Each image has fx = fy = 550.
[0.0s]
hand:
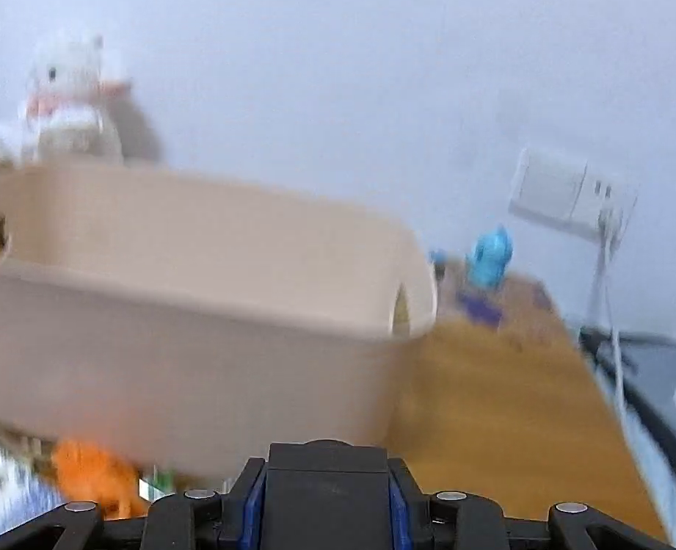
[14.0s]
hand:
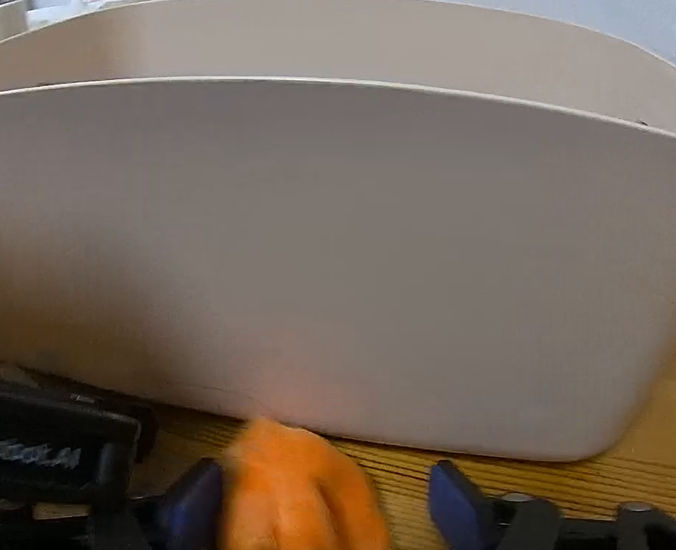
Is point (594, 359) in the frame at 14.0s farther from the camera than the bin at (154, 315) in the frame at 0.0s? No.
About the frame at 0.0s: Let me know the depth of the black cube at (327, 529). 0.11 metres.
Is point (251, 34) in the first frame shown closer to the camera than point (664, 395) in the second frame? No.
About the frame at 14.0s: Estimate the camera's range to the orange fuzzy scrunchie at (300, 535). 0.11 metres.
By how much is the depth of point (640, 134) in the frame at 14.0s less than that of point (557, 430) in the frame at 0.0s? 0.31 metres.
